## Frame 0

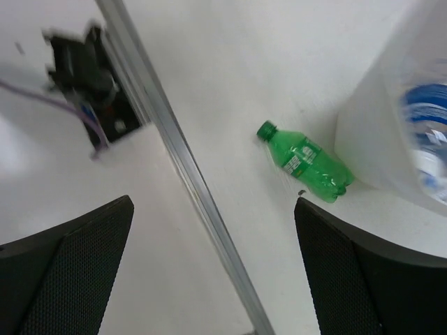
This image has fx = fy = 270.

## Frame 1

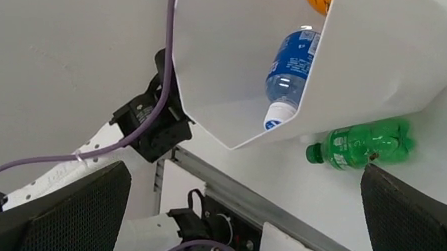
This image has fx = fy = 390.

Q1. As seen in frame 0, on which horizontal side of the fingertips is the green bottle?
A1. Right.

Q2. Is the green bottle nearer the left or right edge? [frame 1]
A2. Right.

